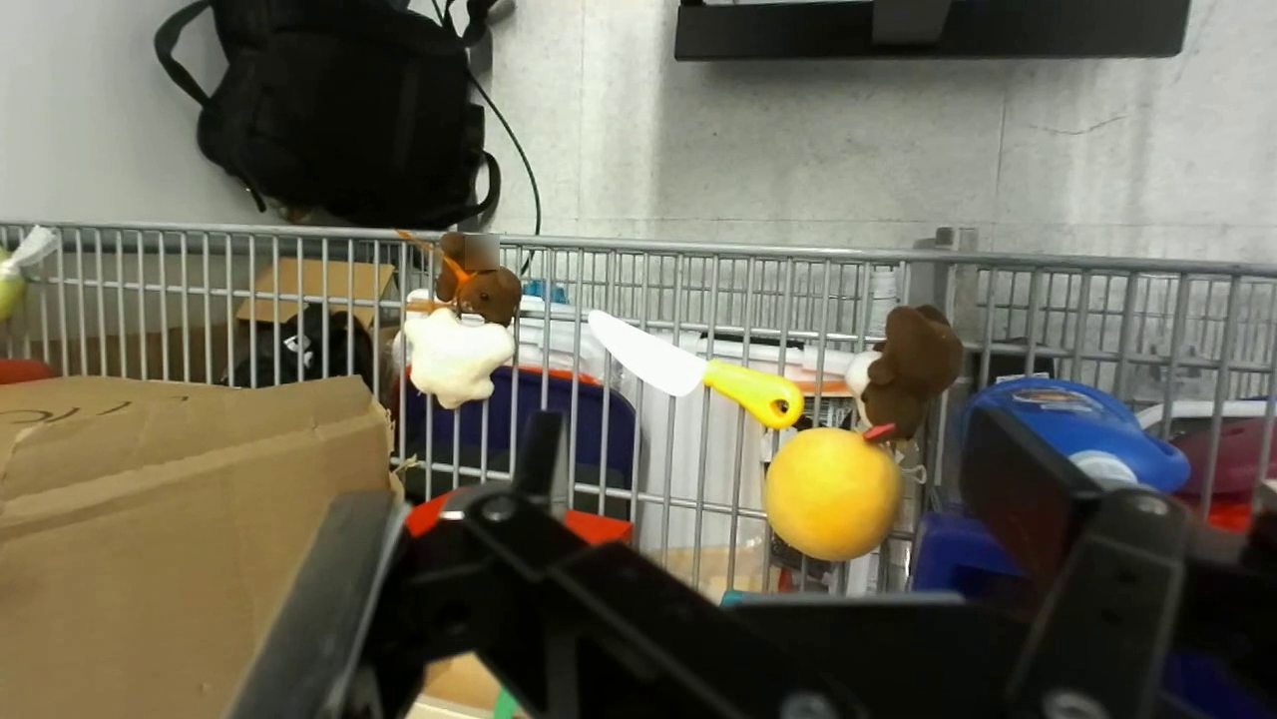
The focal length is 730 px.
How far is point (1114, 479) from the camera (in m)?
0.248
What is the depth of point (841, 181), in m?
1.067
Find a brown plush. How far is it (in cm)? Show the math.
Pixel: (915, 370)
Edges: (888, 424), (938, 311)
Size in pixels = √((938 - 888)² + (424 - 311)²) = 124 px
True size ≈ 6.0 cm
Distance = focal length × true size / size in pixels = 730 × 6.0 / 124 = 35.3 cm
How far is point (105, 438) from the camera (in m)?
0.334
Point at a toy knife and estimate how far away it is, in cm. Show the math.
Pixel: (662, 362)
Edges: (598, 339), (801, 413)
Size in pixels = √((801 - 598)² + (413 - 339)²) = 216 px
True size ≈ 12.3 cm
Distance = focal length × true size / size in pixels = 730 × 12.3 / 216 = 41.6 cm
